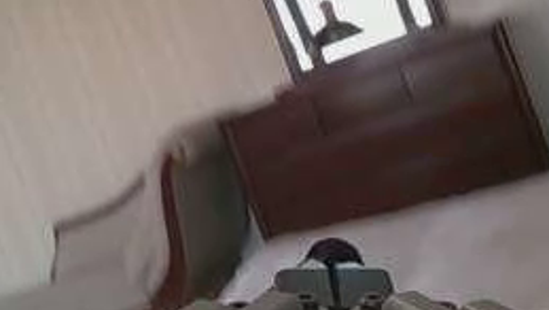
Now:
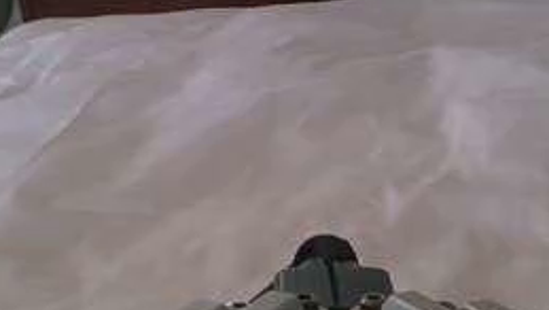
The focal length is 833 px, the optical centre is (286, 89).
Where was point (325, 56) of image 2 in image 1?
[521, 245]
